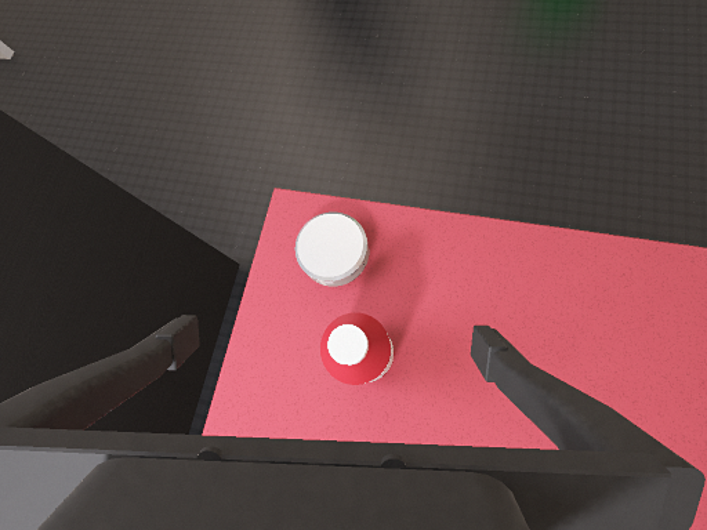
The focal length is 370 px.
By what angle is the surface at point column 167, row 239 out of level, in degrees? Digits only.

90

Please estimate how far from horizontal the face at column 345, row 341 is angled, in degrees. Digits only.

0

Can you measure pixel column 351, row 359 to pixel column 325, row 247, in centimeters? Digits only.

17.4

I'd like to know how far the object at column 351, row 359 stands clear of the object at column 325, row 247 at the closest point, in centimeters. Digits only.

5.2

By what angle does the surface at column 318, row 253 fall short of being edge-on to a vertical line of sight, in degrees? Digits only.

90

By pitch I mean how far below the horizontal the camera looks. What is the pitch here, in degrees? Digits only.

72

